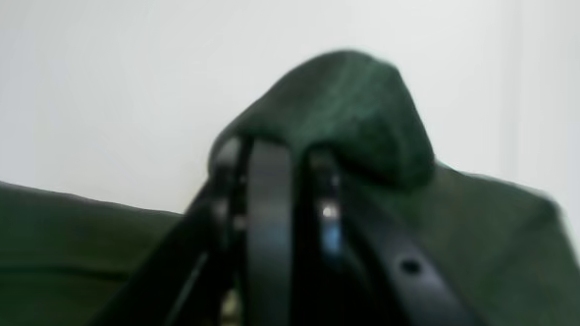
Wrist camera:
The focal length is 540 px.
- how far away is the table located at x=99, y=19 from the camera in this shot
Report lengths in inches. No need to be exact. Just the number.
= 14
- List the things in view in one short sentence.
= There is a dark green cloth, a white surface and the dark, blurry parts of a gripper.
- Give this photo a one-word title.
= Fabric
- Would the spot at x=238, y=236 be more than 2 in from the camera in this shot? Reply YES or NO.
= YES.
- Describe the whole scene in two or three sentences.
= A dark green piece of fabric lies bunched up across a plain white surface, with one fold rising in the middle. Dark, blurry gripper parts reach in from the bottom of the view, in front of the cloth.
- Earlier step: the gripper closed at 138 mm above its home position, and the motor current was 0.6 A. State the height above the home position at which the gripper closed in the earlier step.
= The gripper closed at 138 mm above its home position.
